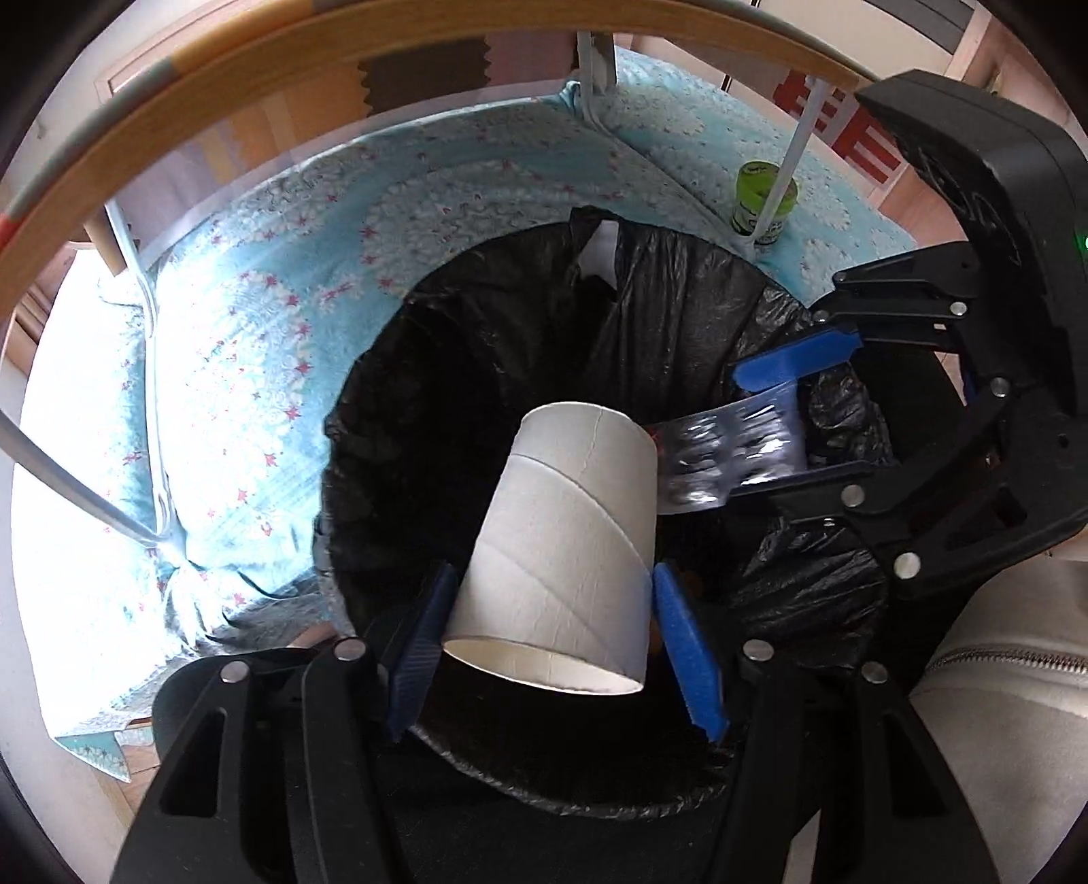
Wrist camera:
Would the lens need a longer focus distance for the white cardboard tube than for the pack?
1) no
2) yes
1

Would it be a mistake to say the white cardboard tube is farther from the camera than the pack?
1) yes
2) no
1

